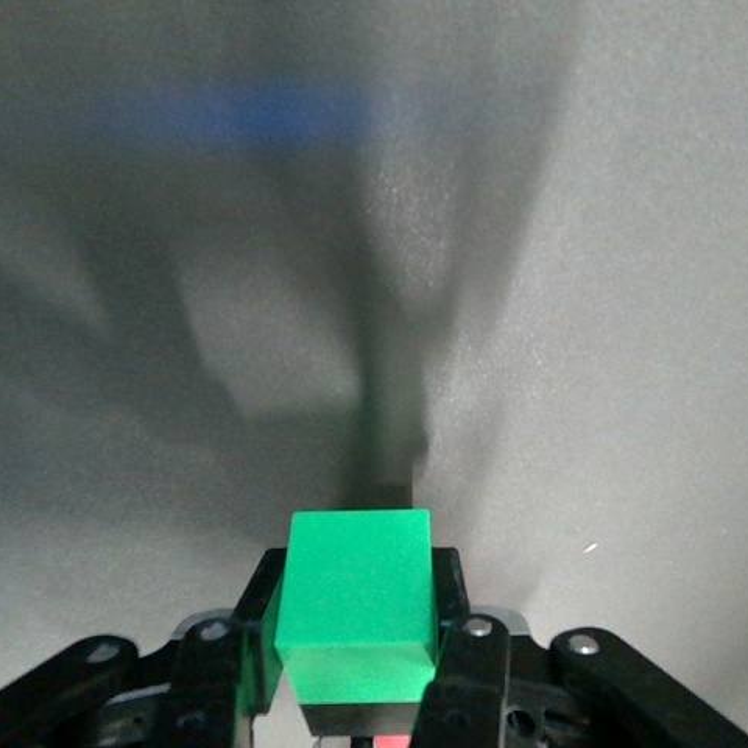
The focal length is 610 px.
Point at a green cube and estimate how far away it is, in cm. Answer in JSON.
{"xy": [356, 638], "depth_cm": 12.4}
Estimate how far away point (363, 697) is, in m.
0.139
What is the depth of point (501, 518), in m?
0.187
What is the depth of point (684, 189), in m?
0.120
